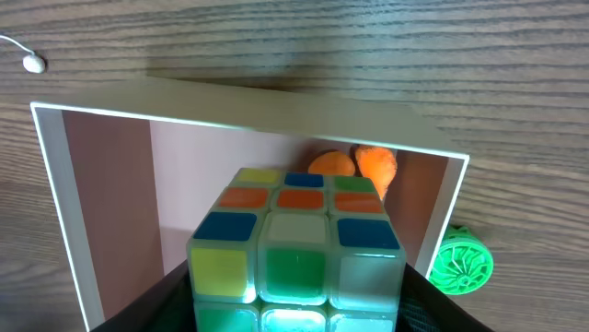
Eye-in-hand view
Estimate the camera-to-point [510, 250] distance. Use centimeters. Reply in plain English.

From the lens, point [510, 250] is about 24.2 centimeters away.

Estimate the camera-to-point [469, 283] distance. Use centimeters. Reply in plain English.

From the lens, point [469, 283] is about 23.0 centimeters away.

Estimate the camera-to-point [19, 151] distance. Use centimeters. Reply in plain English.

From the lens, point [19, 151] is about 25.2 centimeters away.

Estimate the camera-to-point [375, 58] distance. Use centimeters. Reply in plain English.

From the lens, point [375, 58] is about 19.7 centimeters away.

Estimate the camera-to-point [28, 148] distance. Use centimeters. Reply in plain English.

From the lens, point [28, 148] is about 25.0 centimeters away.

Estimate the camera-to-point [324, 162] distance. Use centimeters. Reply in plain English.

From the lens, point [324, 162] is about 20.5 centimeters away.

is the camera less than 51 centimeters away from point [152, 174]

yes

